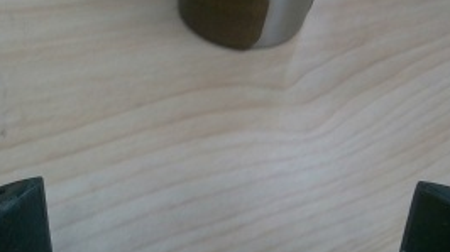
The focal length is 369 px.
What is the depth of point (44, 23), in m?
0.179
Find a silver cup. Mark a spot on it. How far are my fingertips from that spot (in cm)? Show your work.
Where the fingertips would meet: pixel (222, 207), depth ≈ 11.4 cm
Silver cup: pixel (248, 7), depth ≈ 15.8 cm
Ahead = object depth - fingertip depth = 15.8 - 11.4 = 4.4 cm
Right of the fingertips ≈ 1.5 cm
Down from the fingertips ≈ -8.3 cm
Total distance = sqrt(ahead^2 + right^2 + down^2) = sqrt(4.4^2 + 1.5^2 + (-8.3)^2) = 9.5 cm
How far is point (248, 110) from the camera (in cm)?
16.1
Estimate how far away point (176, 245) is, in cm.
12.7
